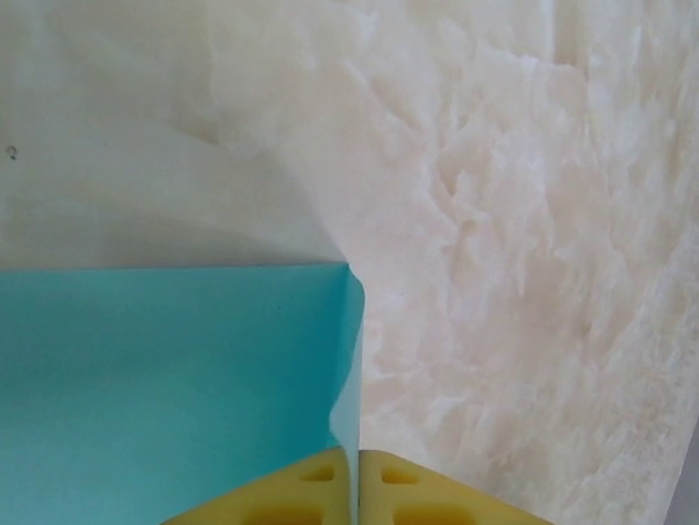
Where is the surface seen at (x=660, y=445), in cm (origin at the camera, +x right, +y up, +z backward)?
(26.8, -15.7, -44.9)

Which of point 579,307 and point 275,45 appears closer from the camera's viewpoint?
point 275,45

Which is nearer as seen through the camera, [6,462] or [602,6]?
[6,462]

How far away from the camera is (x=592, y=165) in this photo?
24.3 cm

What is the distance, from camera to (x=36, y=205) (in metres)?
0.092

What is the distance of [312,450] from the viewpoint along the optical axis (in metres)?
0.145

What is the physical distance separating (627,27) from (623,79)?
0.86 inches

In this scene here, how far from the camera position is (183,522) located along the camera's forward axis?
6.5 centimetres

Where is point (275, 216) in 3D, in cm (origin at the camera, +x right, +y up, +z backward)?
(-1.7, 1.1, -12.7)

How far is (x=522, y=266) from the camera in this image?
216 millimetres

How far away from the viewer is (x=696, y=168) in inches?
14.23

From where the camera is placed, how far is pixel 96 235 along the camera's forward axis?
10.0 cm

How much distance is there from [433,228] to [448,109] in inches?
1.43

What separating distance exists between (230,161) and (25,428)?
0.213ft

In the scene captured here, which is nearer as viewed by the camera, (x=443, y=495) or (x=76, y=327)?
(x=443, y=495)

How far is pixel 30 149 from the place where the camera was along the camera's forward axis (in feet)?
0.296

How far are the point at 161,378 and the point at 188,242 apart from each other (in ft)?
0.096

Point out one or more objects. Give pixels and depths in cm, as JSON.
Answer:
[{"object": "paper", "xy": [131, 401], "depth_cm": 10.8}]
